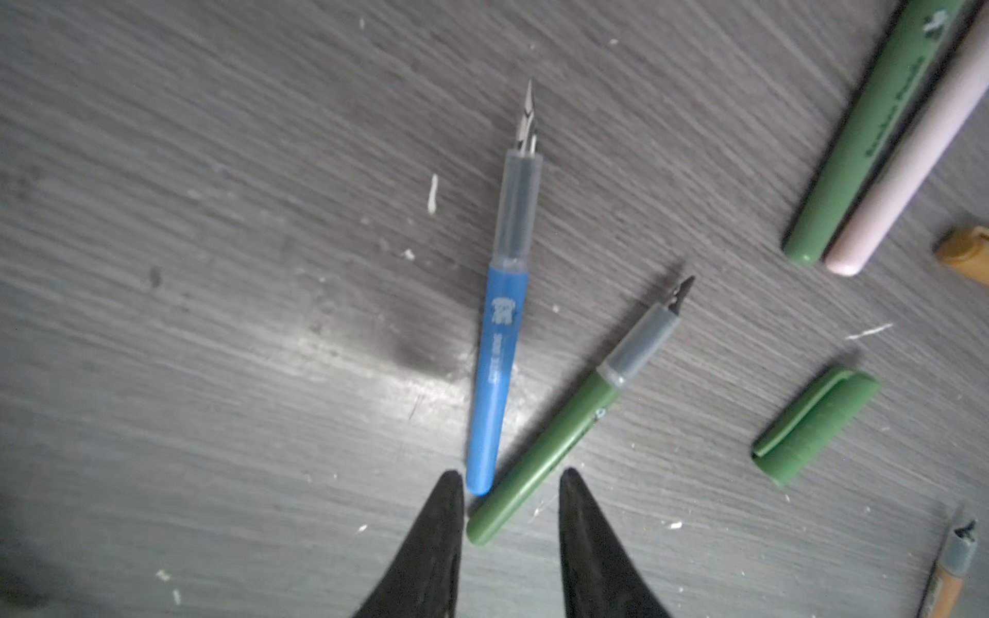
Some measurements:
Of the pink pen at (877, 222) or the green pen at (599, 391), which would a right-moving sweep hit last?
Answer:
the pink pen
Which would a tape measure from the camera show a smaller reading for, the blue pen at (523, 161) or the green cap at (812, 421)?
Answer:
the blue pen
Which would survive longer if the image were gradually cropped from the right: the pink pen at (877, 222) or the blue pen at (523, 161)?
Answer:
the blue pen
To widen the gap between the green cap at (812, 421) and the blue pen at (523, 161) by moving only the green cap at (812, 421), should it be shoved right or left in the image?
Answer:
right
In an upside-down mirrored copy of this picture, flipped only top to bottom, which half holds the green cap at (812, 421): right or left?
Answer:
right
